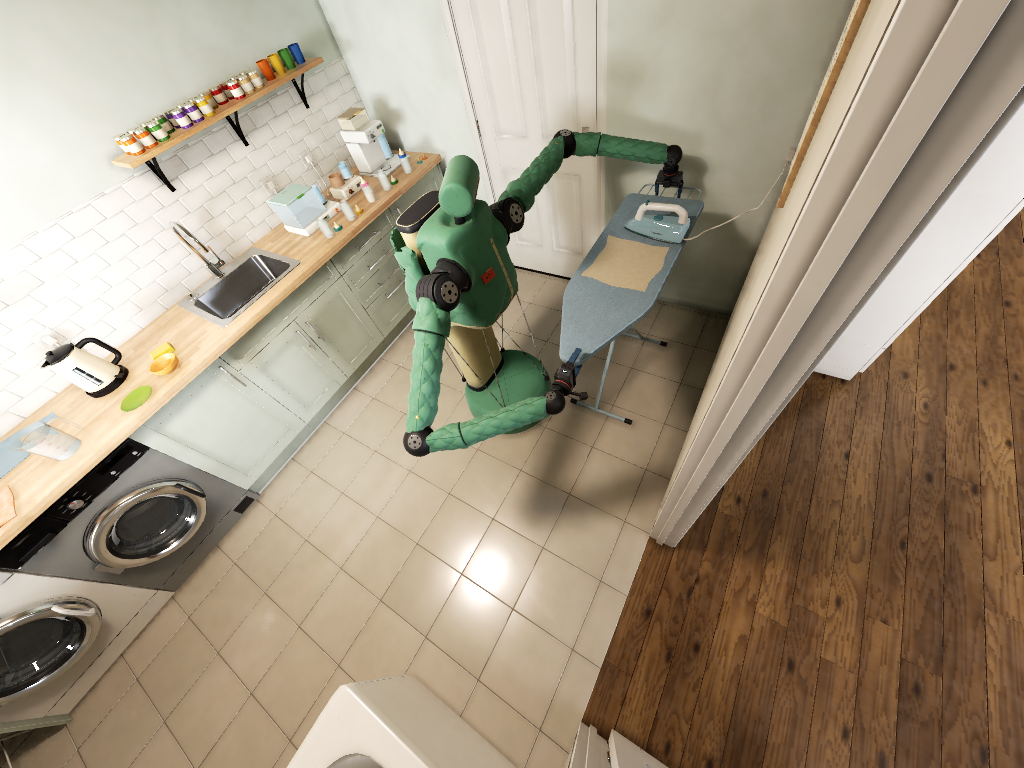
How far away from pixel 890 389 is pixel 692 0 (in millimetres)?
2081

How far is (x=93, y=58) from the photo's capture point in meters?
1.592

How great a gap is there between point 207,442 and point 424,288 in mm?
1561

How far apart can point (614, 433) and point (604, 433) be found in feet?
0.183

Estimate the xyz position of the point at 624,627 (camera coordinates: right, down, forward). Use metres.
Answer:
(0.489, 1.058, 1.618)

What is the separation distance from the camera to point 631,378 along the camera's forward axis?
7.622 feet

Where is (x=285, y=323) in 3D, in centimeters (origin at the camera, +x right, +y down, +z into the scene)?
(-126.3, -33.7, 207.6)

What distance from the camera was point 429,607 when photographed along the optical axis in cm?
180.5

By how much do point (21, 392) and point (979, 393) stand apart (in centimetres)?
464.5

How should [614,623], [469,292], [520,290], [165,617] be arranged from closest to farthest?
[469,292]
[614,623]
[165,617]
[520,290]

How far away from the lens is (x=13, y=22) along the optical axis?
4.629 ft

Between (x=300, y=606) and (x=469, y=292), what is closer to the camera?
(x=469, y=292)

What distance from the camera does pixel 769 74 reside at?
1492mm

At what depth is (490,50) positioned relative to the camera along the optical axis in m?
1.962

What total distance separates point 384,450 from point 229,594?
107.9cm

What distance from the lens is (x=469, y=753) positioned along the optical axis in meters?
1.308

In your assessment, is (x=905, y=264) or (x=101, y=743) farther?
(x=101, y=743)

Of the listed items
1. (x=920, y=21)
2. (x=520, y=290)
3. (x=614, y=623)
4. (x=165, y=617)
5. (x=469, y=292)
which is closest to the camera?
(x=920, y=21)

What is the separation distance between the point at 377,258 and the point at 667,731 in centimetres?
281.3

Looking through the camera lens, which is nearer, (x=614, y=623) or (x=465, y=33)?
(x=614, y=623)

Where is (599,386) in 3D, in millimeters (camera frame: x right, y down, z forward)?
(548, 16, 2334)

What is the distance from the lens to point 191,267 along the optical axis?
2105mm

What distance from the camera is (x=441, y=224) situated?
4.370ft
